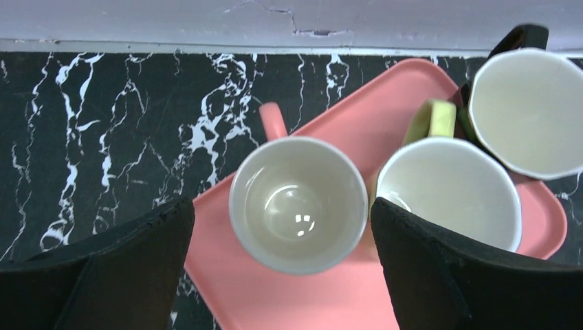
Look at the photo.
Since the pink mug @ (298, 227) won't move, the yellow-green mug @ (447, 192) must go to the left in the image to meet it.
The way the pink mug @ (298, 227) must go, vertically in the frame, to land at the tray @ (357, 130) is up.
Carrying the yellow-green mug @ (447, 192) to the tray @ (357, 130) means a horizontal move to the left in the frame.
Vertical direction in the photo, the tray @ (357, 130) to the yellow-green mug @ (447, 192): down.
the yellow-green mug @ (447, 192) is the destination; in depth from the camera, the tray @ (357, 130) goes closer
